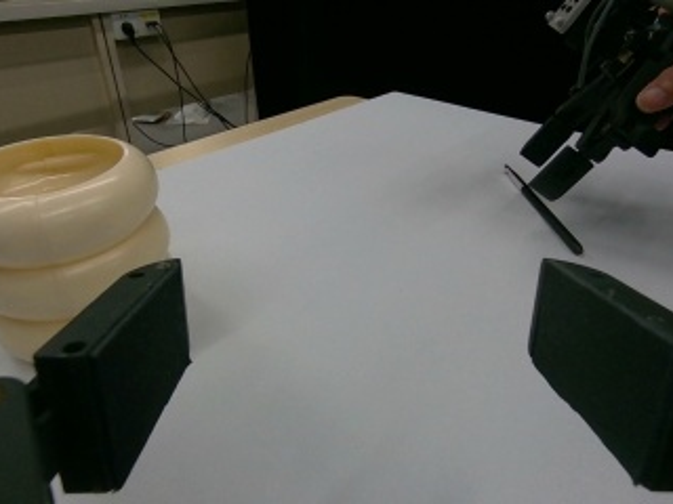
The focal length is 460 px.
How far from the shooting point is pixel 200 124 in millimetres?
1769

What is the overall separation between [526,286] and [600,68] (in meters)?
0.166

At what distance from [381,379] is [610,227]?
0.824 ft

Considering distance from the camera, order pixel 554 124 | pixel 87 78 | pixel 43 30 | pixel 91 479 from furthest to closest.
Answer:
pixel 87 78
pixel 43 30
pixel 554 124
pixel 91 479

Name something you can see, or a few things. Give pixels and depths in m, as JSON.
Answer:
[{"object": "brush", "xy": [543, 211], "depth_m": 0.383}]

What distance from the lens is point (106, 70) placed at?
4.791ft

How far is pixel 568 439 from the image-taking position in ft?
0.698

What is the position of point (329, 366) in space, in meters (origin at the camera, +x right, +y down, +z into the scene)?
(-0.004, 0.062, 0.247)

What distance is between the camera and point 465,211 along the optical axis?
0.390 metres

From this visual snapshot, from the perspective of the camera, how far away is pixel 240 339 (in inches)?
10.35

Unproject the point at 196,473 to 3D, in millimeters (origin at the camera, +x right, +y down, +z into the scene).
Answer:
(-61, 96, 195)

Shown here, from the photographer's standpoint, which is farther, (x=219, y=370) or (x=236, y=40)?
(x=236, y=40)

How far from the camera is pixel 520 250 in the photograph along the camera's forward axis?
0.342 m

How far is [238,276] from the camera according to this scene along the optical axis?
0.313m

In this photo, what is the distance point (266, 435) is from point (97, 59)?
5.235 feet

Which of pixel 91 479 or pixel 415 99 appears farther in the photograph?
pixel 415 99

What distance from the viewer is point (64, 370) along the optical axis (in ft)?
0.207

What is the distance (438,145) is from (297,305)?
30.4 centimetres
